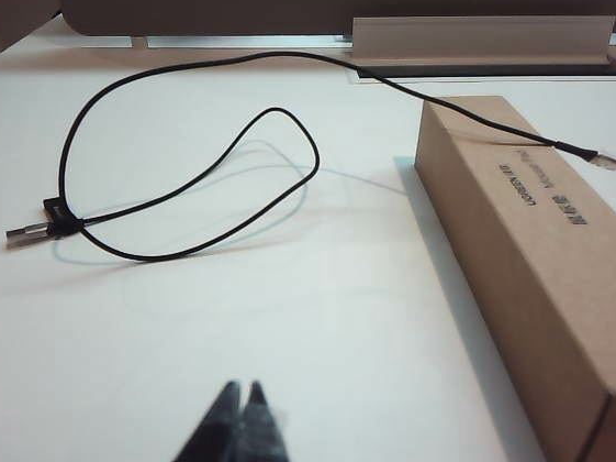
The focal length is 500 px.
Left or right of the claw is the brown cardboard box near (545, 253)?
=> Right.
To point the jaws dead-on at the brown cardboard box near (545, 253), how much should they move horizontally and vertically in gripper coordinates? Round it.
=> 13 cm to the right / 6 cm down.
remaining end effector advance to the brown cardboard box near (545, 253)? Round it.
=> 14 cm.
